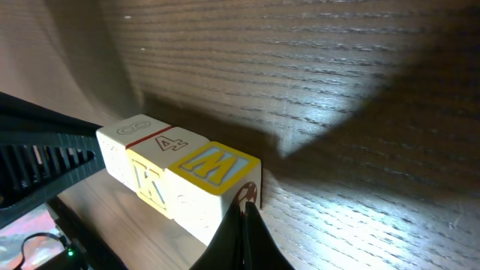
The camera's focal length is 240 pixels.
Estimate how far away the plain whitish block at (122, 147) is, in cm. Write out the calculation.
Actual size ~ 3.8 cm
Endpoints: (109, 173), (141, 114)
Apparent size = sqrt((141 - 109)**2 + (173 - 114)**2) = 67 px
Depth = focal length * actual size / apparent size = 240 * 3.8 / 67 = 13.6 cm
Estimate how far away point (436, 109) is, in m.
0.061
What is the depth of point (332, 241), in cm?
9.9
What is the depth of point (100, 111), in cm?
20.1
